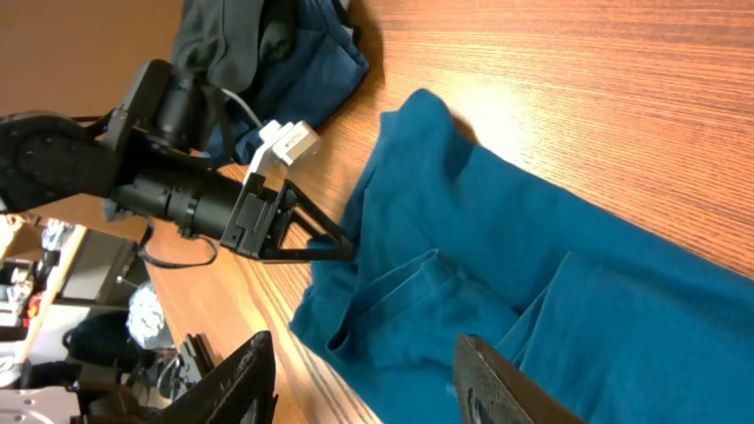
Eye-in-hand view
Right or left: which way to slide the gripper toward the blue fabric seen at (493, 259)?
Right.
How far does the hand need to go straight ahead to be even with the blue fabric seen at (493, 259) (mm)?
About 173 millimetres.
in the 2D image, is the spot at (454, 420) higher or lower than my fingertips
Lower.
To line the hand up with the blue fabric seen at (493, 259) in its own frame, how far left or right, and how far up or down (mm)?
88 millimetres right, 80 millimetres down.
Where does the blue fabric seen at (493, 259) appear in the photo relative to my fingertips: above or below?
Above.
